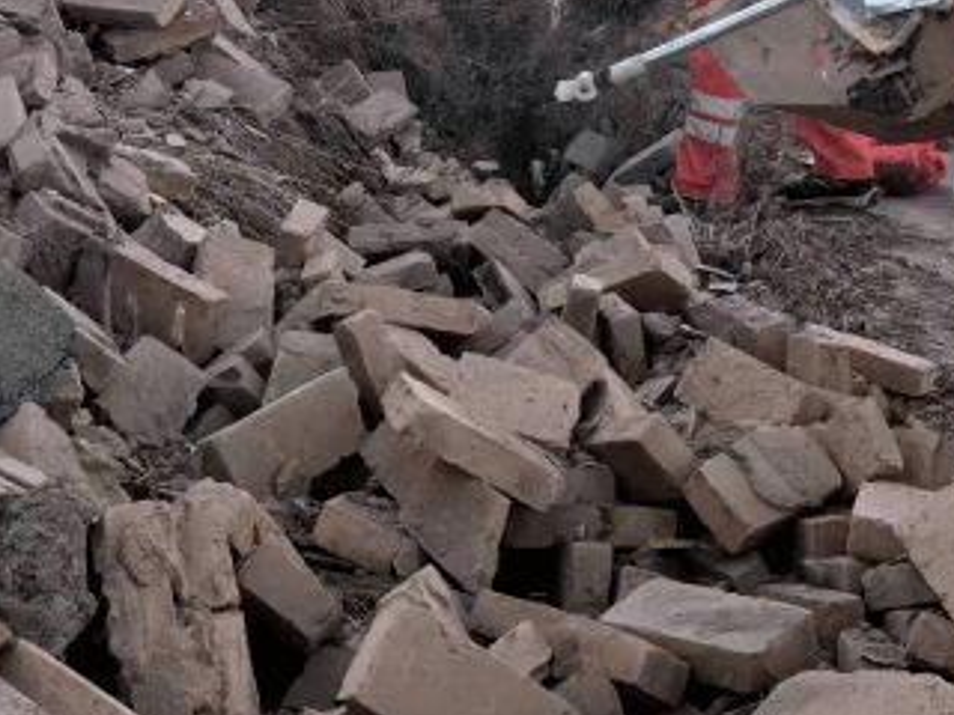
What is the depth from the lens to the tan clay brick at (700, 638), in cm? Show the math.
Edge pixels: (603, 616), (815, 660)
Actual size across the line of sight: about 32.5 cm
Size in the image = sqrt((815 - 603)^2 + (660 - 616)^2) = 217 px
Focal length: about 1940 px
Depth = focal length * actual size / size in the image = 1940 * 32.5 / 217 = 290.6 cm
